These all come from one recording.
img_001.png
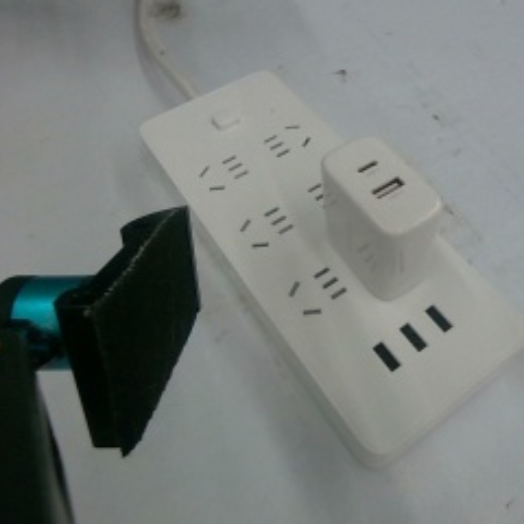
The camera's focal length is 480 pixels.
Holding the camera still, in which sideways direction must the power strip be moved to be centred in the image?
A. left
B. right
A
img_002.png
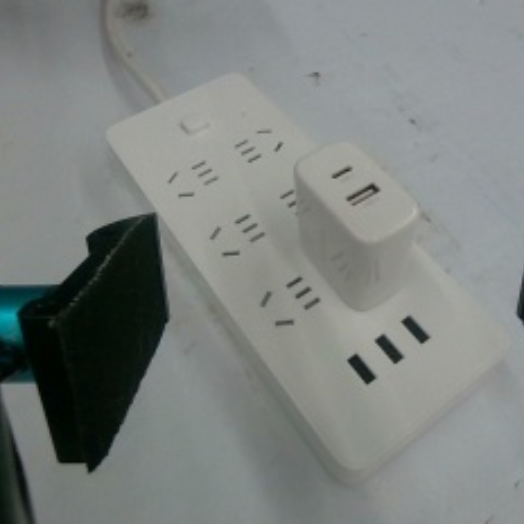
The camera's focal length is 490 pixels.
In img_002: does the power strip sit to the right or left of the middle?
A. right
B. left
A
